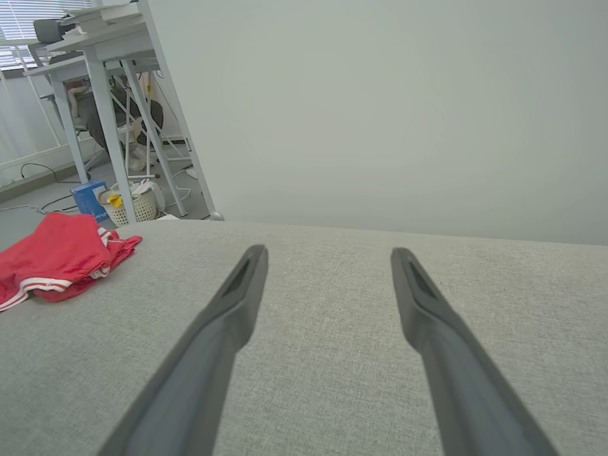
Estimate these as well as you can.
Prompt: camera to the point at [90, 191] longer than camera to the point at [563, 220]?
A. Yes
B. No
Response: A

Prompt: hey which is further back, the point at [200, 244] or the point at [199, 85]
A. the point at [200, 244]
B. the point at [199, 85]
Response: B

Prompt: Compute the depth of the point at [581, 90] in camera coordinates.
A. 38 centimetres
B. 9 centimetres
C. 19 centimetres
Response: A

Prompt: I'm checking: the point at [275, 265] further than 20 centimetres from the camera?
A. No
B. Yes
Response: B

Prompt: From the camera, how far is the point at [54, 201]?
A. 200 centimetres
B. 51 centimetres
C. 395 centimetres
D. 101 centimetres
Response: A

